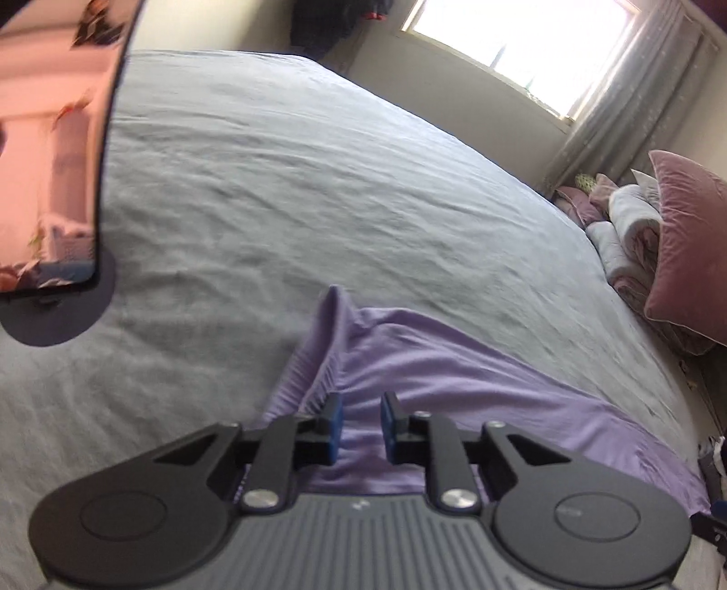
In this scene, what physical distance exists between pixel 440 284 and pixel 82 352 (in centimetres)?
28.2

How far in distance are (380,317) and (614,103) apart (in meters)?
2.497

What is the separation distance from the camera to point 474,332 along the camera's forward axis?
277 mm

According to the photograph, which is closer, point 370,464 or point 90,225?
point 90,225

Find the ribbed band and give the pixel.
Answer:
[314,363]

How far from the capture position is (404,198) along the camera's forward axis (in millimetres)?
421

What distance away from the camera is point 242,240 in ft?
0.753

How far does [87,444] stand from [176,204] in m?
0.188

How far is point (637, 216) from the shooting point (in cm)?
72.3

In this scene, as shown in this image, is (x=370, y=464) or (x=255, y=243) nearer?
(x=370, y=464)

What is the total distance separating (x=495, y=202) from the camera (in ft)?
2.216

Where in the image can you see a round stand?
[64,321]

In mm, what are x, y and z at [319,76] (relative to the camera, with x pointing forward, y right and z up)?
(1080, -161, 962)

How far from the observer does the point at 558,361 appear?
321 millimetres

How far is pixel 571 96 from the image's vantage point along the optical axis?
1733mm

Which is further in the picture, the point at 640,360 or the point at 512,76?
the point at 512,76

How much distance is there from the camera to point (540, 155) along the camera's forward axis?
1934mm

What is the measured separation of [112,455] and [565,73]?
290.1cm

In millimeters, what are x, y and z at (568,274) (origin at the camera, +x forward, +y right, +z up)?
(580, 412, 90)
